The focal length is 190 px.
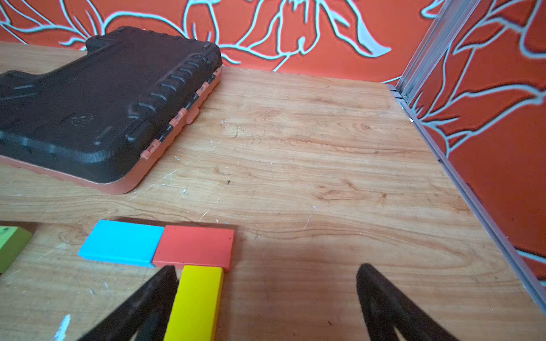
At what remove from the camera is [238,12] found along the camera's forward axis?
0.362 m

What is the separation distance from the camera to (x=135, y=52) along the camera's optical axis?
278 mm

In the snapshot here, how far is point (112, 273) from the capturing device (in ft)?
0.512

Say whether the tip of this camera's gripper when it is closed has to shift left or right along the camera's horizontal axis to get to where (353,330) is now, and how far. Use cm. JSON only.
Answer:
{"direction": "right", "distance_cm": 6.5}

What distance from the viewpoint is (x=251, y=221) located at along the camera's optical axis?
0.637 feet

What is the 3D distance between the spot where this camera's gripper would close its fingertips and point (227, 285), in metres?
0.082

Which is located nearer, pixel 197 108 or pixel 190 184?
pixel 190 184

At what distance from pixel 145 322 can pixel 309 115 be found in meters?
0.306

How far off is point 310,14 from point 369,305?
0.425m

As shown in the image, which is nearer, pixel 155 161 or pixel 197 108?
pixel 155 161

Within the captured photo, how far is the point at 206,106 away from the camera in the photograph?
30.8 cm

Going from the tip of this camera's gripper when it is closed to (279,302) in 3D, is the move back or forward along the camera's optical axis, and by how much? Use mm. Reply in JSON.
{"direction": "forward", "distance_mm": 58}

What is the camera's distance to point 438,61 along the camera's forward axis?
0.346 m

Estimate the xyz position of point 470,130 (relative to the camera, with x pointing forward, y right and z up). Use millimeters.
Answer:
(283, 301, 51)

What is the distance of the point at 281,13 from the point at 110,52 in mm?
289

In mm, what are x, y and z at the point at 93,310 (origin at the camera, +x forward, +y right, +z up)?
(141, -129, -99)

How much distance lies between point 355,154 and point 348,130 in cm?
5.1

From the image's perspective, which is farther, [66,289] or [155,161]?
[155,161]

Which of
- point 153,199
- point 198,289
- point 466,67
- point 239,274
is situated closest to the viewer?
point 198,289

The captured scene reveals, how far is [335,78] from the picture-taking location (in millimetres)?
423

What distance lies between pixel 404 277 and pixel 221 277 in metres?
0.162

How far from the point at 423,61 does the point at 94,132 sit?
53.0cm

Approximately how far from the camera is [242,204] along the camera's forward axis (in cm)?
20.5

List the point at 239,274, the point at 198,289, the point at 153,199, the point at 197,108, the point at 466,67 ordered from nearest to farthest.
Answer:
the point at 198,289
the point at 239,274
the point at 153,199
the point at 197,108
the point at 466,67

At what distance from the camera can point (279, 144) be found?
26.8 centimetres

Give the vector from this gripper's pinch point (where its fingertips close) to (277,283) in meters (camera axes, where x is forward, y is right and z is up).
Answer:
(0.067, 0.007, -0.041)

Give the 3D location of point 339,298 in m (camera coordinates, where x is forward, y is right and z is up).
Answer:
(0.158, 0.060, -0.102)
